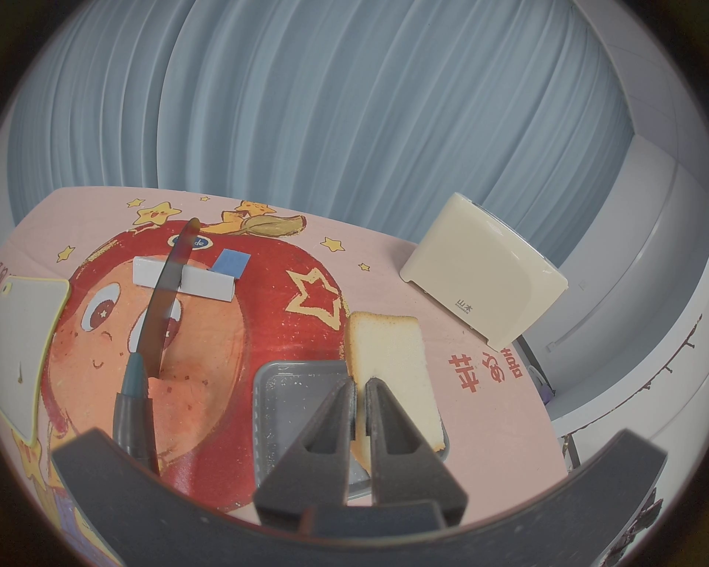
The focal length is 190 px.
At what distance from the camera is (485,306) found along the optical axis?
0.842ft

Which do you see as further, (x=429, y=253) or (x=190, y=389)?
(x=429, y=253)

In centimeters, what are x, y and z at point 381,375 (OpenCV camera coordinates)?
(1.2, 4.3, 8.5)

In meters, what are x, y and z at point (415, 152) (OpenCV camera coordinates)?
(0.268, -0.586, 0.737)

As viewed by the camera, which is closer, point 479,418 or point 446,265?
point 479,418

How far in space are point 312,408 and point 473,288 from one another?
0.846ft

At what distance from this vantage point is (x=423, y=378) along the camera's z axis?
92 millimetres

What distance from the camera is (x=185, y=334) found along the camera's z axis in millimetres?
133

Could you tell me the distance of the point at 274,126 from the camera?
0.579 m

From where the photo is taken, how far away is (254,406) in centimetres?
11.3

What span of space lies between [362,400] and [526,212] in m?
1.559

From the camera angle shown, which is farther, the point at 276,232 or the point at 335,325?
the point at 276,232

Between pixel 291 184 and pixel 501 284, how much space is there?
0.832 metres

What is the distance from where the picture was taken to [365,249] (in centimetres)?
35.3

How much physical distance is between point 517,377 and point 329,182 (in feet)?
2.924

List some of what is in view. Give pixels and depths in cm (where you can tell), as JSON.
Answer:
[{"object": "knife", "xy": [158, 311]}, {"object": "white block", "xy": [187, 281], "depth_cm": 15.2}, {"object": "grey tray", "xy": [289, 399], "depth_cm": 13.1}]

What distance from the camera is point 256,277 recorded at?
213 mm

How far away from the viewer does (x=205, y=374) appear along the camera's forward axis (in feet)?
0.394
